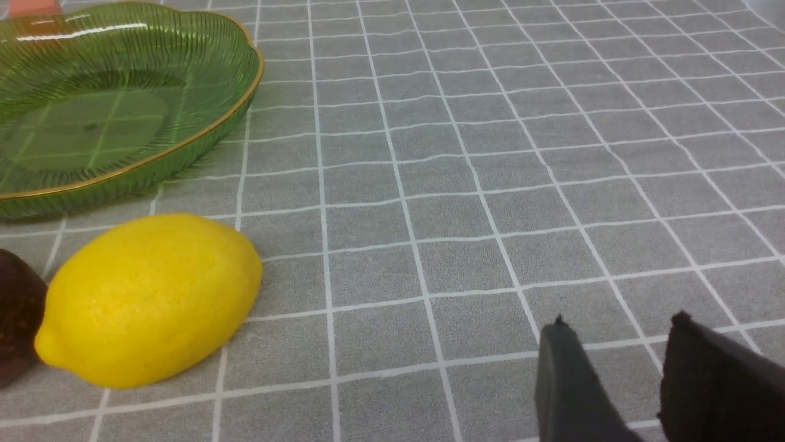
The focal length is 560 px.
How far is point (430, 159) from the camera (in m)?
0.36
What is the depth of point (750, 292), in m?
0.28
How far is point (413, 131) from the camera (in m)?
0.39
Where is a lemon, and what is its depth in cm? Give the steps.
Position in the image: (151, 295)
Edge pixels: (106, 231), (185, 369)
Size in pixels = sqrt((185 - 106)**2 + (369 - 231)**2) = 159 px
True size ~ 6.6 cm
Distance from the camera = focal length * true size / size in pixels = 560 * 6.6 / 159 = 23.2 cm
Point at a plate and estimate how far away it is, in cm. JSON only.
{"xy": [132, 75], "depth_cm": 43.9}
